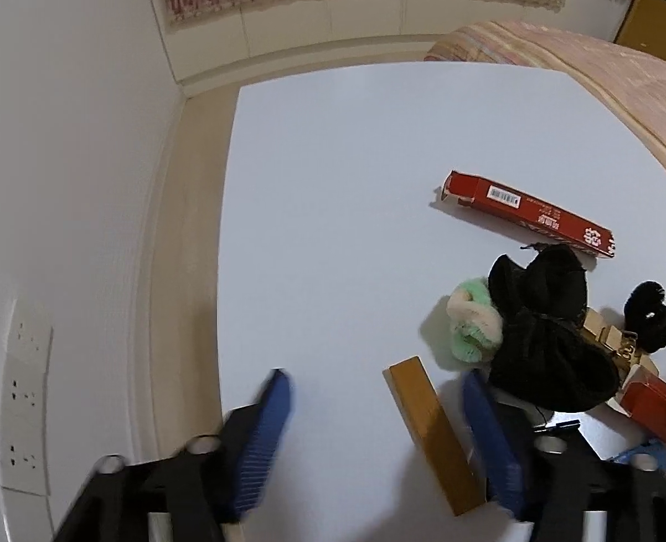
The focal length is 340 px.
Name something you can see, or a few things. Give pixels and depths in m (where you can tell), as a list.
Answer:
- barcode [503,197]: 0.147 m
- black fuzzy pompom [650,316]: 0.098 m
- flat mustard-yellow rectangular box [432,432]: 0.106 m
- black crumpled fabric pouch [548,335]: 0.092 m
- white tabletop [346,197]: 0.175 m
- small blue plastic clip [650,448]

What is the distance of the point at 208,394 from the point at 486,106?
65.1 centimetres

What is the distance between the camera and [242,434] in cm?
8.1

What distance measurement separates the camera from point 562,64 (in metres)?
0.475

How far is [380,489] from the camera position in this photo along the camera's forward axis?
3.90 inches

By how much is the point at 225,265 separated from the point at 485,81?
259 millimetres

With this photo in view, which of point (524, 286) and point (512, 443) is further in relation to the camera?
point (524, 286)

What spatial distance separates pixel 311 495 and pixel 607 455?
0.118 metres

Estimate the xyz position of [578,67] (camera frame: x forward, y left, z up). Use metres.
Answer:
(0.463, -0.471, 0.430)

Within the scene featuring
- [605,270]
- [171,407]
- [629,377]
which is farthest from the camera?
[171,407]

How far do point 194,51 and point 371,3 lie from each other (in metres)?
0.776

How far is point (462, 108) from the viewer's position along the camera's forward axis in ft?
0.713

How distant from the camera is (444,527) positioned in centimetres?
8.8

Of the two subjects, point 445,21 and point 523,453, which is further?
point 445,21

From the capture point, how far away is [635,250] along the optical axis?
0.452 ft

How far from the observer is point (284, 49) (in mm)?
1282

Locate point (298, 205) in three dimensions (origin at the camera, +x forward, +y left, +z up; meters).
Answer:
(0.175, 0.019, 0.034)

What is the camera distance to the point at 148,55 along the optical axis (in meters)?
0.929
